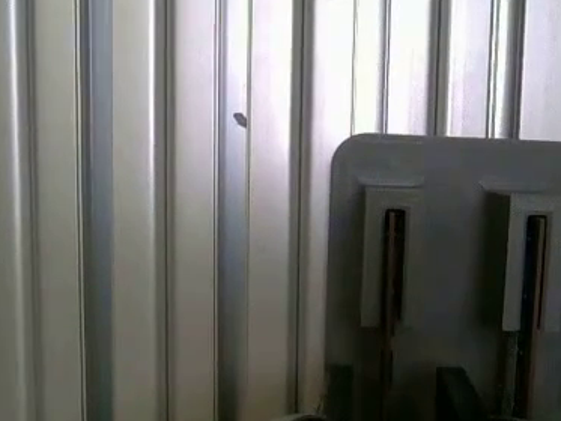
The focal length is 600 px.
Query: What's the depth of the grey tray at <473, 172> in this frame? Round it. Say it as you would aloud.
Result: Sixteen centimetres
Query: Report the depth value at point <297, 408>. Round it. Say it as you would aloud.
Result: Eighteen centimetres
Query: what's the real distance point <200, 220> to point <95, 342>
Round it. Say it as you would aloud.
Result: Five centimetres
